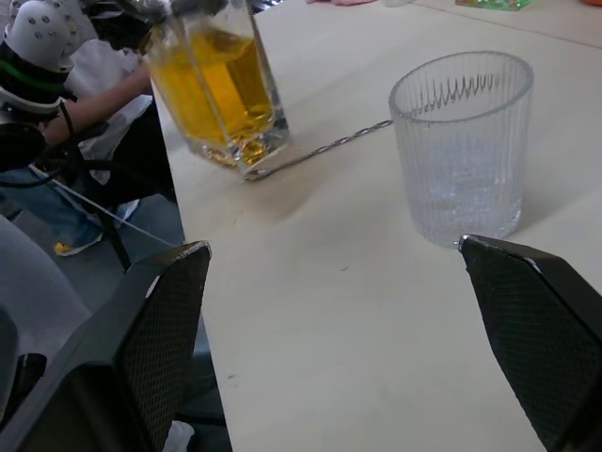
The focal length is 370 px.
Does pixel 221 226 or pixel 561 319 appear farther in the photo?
pixel 221 226

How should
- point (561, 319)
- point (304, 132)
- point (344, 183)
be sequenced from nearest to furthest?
point (561, 319)
point (344, 183)
point (304, 132)

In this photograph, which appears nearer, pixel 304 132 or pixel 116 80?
pixel 304 132

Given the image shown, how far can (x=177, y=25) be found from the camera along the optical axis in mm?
219

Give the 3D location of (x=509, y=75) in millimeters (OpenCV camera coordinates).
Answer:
(108, -76, 189)

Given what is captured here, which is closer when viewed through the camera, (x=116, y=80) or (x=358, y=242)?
(x=358, y=242)

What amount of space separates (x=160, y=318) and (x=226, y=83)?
0.206 m

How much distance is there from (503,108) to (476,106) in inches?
2.24

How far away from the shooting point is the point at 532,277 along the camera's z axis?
0.234ft

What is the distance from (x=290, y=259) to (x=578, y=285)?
21.0 centimetres

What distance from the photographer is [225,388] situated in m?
0.215

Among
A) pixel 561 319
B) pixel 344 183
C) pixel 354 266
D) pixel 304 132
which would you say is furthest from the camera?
pixel 304 132

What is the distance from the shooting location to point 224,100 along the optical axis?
247 millimetres

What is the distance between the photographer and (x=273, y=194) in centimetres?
32.6

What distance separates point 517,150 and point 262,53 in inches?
6.54

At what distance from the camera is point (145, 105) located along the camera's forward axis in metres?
1.114

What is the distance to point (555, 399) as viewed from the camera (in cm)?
6.7

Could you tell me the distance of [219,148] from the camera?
0.269 meters

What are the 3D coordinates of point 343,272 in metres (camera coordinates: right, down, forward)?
(0.028, 0.033, 0.243)

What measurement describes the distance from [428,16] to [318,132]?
0.828 feet

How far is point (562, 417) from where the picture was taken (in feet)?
0.214

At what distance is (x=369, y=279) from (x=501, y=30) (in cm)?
33.3

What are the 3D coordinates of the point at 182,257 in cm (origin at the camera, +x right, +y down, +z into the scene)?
(-2.6, 0.8, 8.1)
